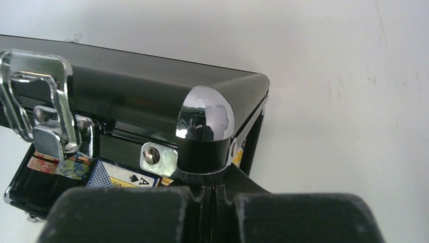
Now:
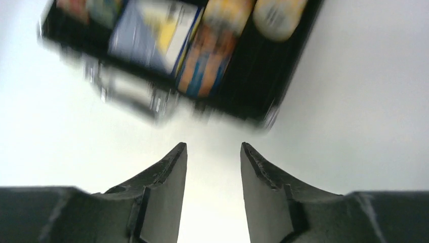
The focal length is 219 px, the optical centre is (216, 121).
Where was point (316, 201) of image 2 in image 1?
on the gripper
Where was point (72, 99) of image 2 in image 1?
out of view
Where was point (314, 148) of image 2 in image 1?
out of view
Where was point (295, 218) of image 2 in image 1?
on the gripper
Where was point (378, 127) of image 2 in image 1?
out of view
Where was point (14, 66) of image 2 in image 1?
out of view
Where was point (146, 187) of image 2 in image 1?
on the gripper
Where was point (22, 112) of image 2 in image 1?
out of view
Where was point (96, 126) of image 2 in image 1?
out of view
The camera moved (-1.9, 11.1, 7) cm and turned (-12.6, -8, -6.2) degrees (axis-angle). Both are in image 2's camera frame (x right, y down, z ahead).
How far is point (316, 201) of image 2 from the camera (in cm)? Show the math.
Match in image 1: it moves with the camera, so can't triangulate
Depth by eye: about 4.1 cm
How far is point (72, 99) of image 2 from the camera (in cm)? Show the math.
Match in image 1: out of view, so can't triangulate
Depth by eye: about 27.5 cm
